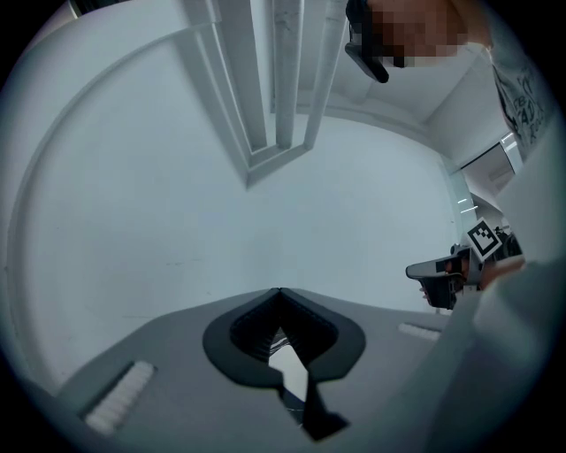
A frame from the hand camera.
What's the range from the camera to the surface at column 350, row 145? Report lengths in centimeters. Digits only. 107.9
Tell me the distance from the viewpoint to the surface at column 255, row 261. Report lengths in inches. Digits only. 34.3
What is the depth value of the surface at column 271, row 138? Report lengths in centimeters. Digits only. 108.7
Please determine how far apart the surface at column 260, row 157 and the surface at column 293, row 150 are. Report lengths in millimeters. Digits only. 284
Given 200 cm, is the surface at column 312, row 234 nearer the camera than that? yes
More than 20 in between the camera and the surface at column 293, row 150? yes
